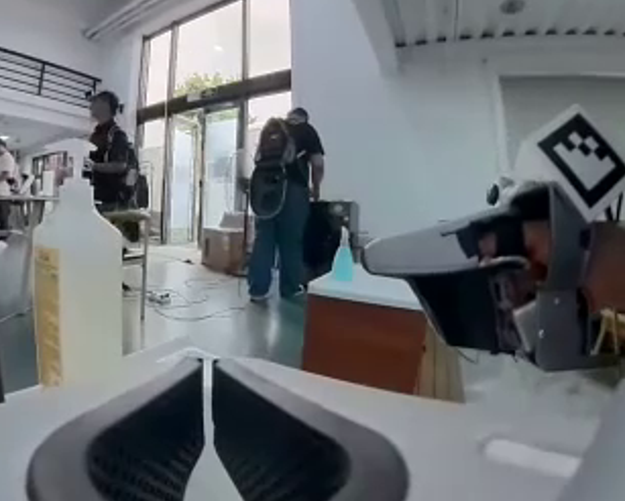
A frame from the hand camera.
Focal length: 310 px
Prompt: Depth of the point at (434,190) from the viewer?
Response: The range from the camera to the point at (434,190) is 3.50 m.

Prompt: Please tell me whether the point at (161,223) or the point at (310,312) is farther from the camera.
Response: Between the point at (161,223) and the point at (310,312), the greater distance from the camera belongs to the point at (161,223).

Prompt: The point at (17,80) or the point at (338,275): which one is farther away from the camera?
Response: Ranking the point at (17,80) and the point at (338,275) by depth, the farther comes out as the point at (17,80).

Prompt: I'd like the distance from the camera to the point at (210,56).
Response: The distance from the camera to the point at (210,56) is 4.54 m.

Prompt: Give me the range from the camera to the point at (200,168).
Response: The distance between the camera and the point at (200,168) comes out to 4.78 m.

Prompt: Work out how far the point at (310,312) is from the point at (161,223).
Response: A straight line from the point at (310,312) to the point at (161,223) would be 4.77 m long.

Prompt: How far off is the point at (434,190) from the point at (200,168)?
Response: The 3D distance between the point at (200,168) and the point at (434,190) comes to 3.53 m.

